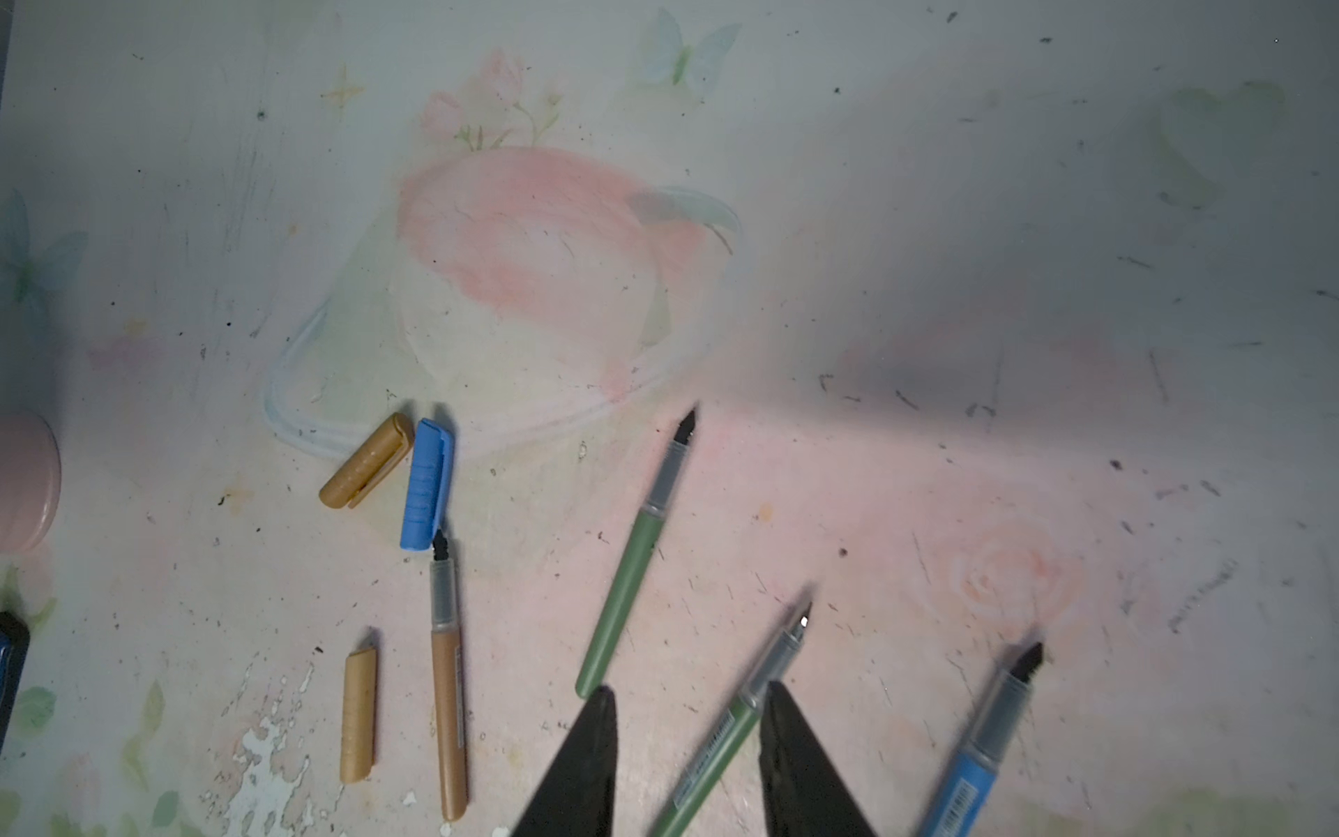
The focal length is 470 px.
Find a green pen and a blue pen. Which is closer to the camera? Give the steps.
Green pen: pixel (648, 524), depth ≈ 19.7 cm
Blue pen: pixel (973, 771), depth ≈ 16.7 cm
Depths: 16.7 < 19.7
Closer: blue pen
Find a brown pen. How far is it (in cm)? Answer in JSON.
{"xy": [448, 684], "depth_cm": 21.8}
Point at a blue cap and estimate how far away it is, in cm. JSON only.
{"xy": [434, 443], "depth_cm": 22.6}
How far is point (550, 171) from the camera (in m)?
0.227
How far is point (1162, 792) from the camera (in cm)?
15.5
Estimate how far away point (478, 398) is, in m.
0.230
